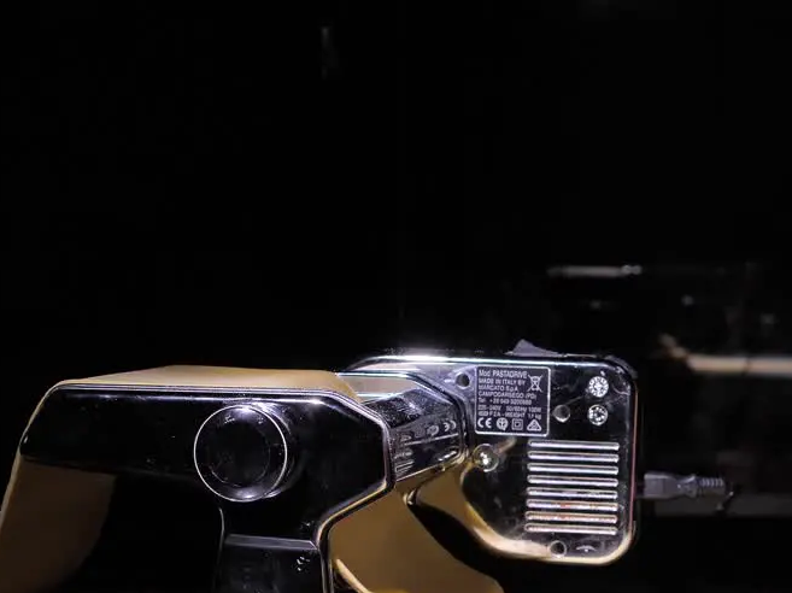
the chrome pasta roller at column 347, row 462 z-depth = 86.2 centimeters
